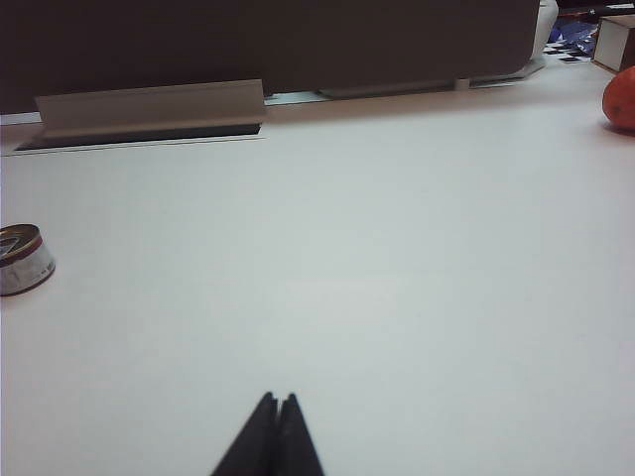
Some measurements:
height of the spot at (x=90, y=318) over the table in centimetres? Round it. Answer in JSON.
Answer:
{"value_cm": 0}
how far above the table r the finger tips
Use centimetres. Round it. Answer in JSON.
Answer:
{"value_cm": 14}
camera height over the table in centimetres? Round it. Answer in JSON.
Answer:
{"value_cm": 22}
